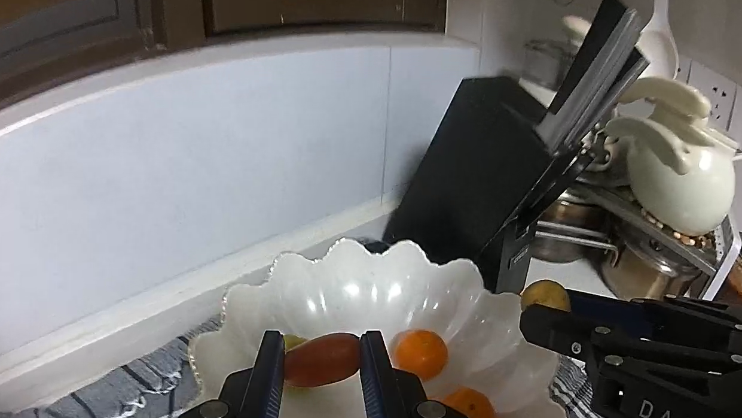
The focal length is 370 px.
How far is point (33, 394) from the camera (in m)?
0.26
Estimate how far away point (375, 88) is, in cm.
36.2
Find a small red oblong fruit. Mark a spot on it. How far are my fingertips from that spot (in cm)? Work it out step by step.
Where the fingertips would meet: at (320, 344), depth ≈ 13.1 cm
Small red oblong fruit: at (320, 360), depth ≈ 11.6 cm
Ahead = object depth − fingertip depth = 11.6 − 13.1 = -1.5 cm
Right of the fingertips ≈ 0.0 cm
Down from the fingertips ≈ 0.2 cm
Straight-line distance = √(ahead² + right² + down²) = √((-1.5)² + 0.0² + 0.2²) = 1.5 cm
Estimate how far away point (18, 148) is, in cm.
18.9
